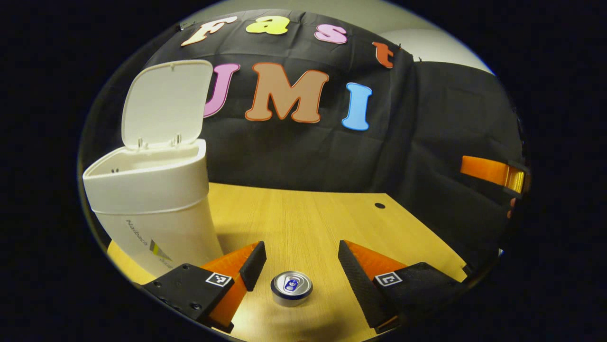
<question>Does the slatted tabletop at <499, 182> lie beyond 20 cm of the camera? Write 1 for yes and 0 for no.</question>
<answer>No slatted tabletop in view.</answer>
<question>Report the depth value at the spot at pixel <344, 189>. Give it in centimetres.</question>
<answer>78.9 cm.</answer>
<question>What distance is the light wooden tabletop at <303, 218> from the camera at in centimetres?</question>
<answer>46.5 cm.</answer>
